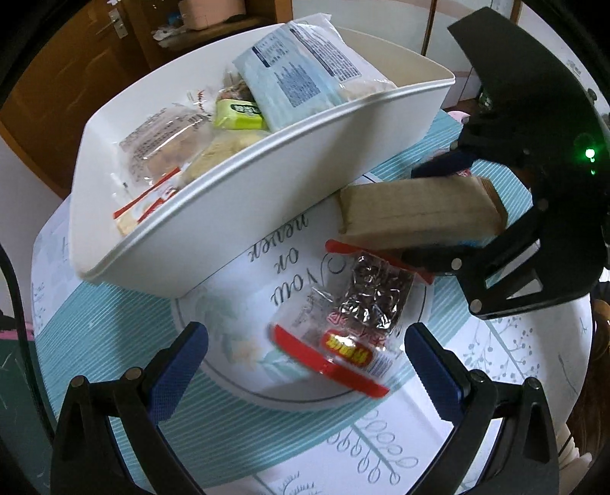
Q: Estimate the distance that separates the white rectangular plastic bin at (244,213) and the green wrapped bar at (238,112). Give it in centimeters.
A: About 13.4 cm.
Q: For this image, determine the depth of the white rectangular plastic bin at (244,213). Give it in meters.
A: About 0.120 m.
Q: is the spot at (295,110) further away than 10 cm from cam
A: Yes.
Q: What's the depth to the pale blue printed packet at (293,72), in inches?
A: About 6.7 in.
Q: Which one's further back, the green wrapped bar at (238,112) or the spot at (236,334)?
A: The green wrapped bar at (238,112).
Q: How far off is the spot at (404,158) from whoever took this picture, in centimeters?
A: About 19.6 cm.
